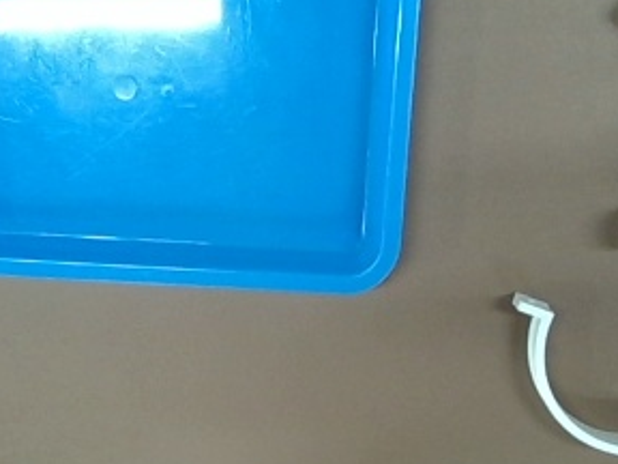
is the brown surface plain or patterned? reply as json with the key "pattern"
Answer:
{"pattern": "plain"}
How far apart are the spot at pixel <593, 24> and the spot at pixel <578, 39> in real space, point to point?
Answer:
0.014 metres
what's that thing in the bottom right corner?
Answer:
it's a curved white piece, like part of a ring, with a small squared-off end.
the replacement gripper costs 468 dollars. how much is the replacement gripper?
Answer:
it costs 468 dollars.
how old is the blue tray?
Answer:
can't tell from the photo
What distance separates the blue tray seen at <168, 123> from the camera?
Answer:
0.583 metres
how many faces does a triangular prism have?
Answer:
five faces
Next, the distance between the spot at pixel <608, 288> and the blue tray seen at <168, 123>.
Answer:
0.337 metres
